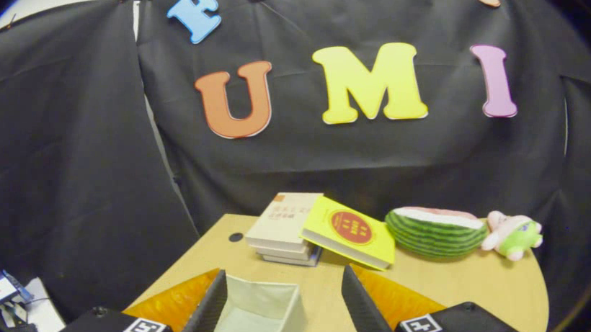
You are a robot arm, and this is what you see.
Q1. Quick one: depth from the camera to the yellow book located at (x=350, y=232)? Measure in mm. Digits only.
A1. 564

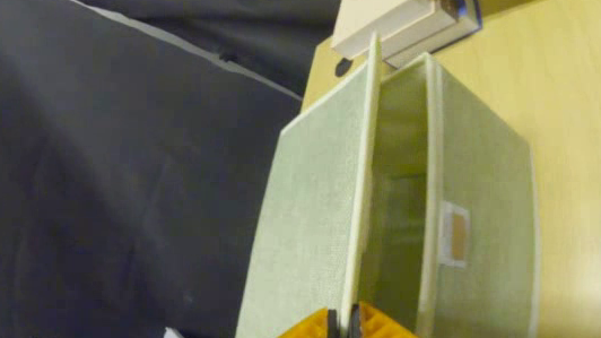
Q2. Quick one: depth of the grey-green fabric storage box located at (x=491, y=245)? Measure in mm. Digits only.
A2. 226

